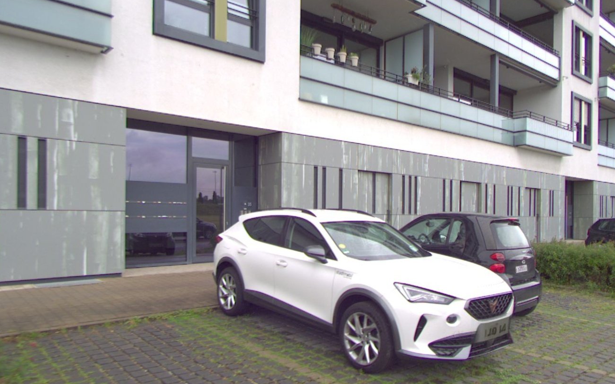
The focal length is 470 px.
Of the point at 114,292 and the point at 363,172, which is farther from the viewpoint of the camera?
the point at 363,172

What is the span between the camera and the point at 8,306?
647 centimetres

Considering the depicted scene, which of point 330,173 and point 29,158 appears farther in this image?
point 330,173

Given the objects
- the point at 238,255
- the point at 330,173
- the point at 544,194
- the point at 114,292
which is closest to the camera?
the point at 238,255

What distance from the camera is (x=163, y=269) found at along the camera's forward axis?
10.3 m

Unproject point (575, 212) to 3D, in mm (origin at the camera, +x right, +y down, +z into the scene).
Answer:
(15161, 1101, 26780)

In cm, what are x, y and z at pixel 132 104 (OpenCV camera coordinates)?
(-352, -168, 952)

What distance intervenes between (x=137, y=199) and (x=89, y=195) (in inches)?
66.5

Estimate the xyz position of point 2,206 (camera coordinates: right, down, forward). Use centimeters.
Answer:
(-522, 24, 801)

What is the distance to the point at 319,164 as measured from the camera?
41.9 ft

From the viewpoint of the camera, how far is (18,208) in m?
8.17

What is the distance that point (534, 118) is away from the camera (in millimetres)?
24366

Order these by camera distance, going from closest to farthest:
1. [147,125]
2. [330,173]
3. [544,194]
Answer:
1. [147,125]
2. [330,173]
3. [544,194]

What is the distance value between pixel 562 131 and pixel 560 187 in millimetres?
2762

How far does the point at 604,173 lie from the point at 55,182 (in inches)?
1110

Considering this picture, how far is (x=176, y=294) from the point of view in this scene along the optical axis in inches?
300

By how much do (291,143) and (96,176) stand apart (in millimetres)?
4879

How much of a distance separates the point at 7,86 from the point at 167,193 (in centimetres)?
389

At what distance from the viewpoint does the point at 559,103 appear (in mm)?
23508

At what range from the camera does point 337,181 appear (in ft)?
43.2

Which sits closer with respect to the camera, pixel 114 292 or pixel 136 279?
pixel 114 292

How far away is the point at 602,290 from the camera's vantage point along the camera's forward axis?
30.7ft

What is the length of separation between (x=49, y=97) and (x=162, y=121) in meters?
2.73
